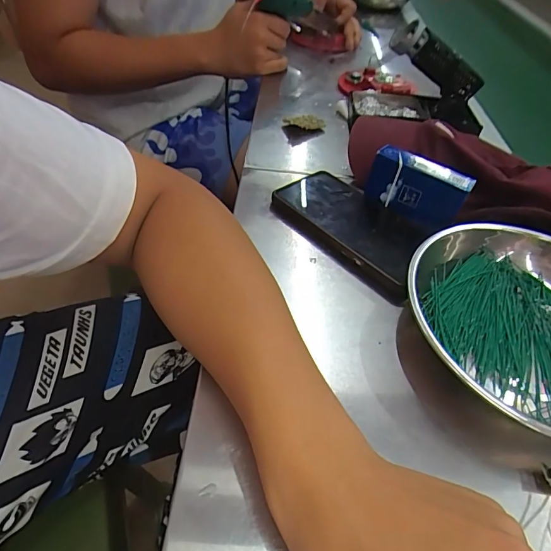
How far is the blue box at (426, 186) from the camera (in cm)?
37.6
